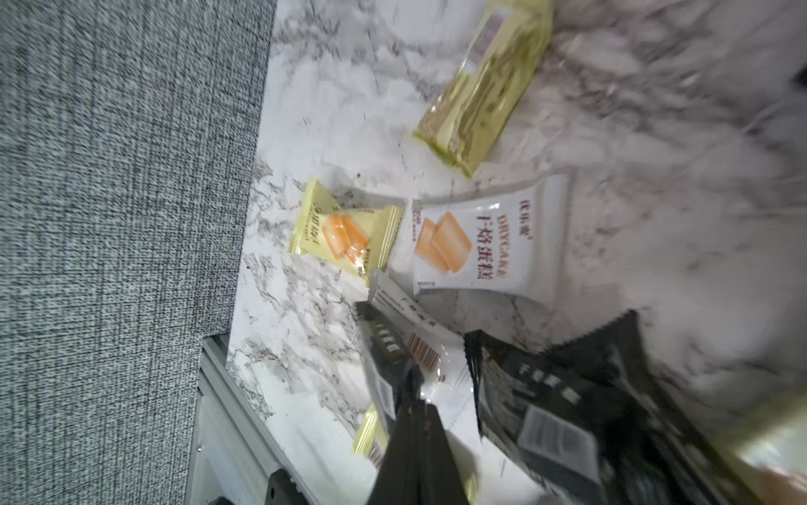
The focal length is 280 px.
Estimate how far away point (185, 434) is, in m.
0.417
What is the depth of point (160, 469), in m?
0.407
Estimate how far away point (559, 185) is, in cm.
12.2
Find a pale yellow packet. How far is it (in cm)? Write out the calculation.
Pixel: (466, 116)
Edge pixels: (463, 62), (521, 95)
Apparent size = √((521 − 463)² + (95 − 62)²) = 67 px
Actual size ≈ 3.1 cm
Depth = focal length × actual size / apparent size = 280 × 3.1 / 67 = 13.0 cm
